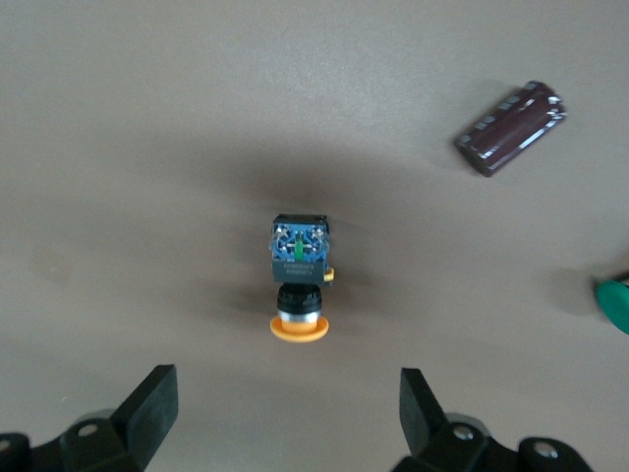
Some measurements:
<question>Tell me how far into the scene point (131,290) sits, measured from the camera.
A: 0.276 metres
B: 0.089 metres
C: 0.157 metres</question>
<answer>A</answer>
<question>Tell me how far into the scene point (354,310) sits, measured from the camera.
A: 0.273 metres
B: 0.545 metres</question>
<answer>A</answer>
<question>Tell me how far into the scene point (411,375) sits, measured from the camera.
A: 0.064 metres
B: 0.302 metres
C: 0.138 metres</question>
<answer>C</answer>
